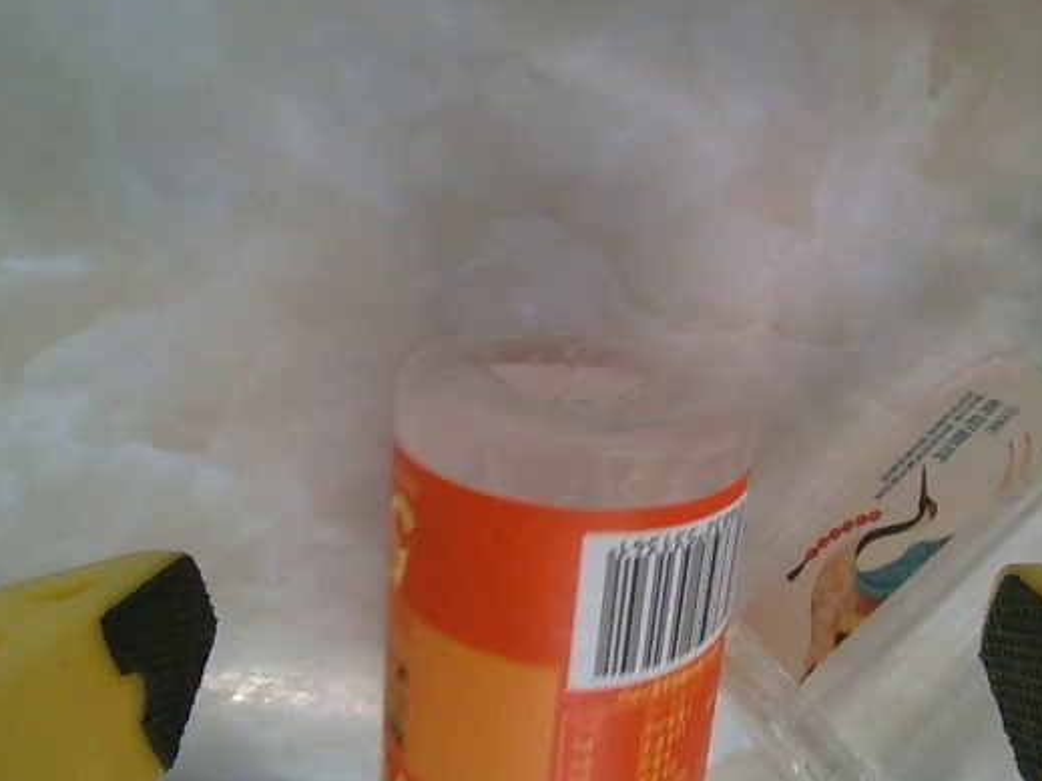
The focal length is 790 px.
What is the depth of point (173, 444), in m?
0.15
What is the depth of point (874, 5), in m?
0.17
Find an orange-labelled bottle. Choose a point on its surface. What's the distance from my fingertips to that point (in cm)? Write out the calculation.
Where the fingertips would meet: pixel (595, 597), depth ≈ 9.4 cm
Orange-labelled bottle: pixel (565, 627), depth ≈ 10.6 cm
Forward = object depth - fingertip depth = 10.6 - 9.4 = 1.2 cm
Right of the fingertips ≈ -0.4 cm
Down from the fingertips ≈ 0.9 cm
Total distance = sqrt(forward^2 + right^2 + down^2) = sqrt(1.2^2 + (-0.4)^2 + 0.9^2) = 1.6 cm
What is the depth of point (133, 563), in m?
0.09
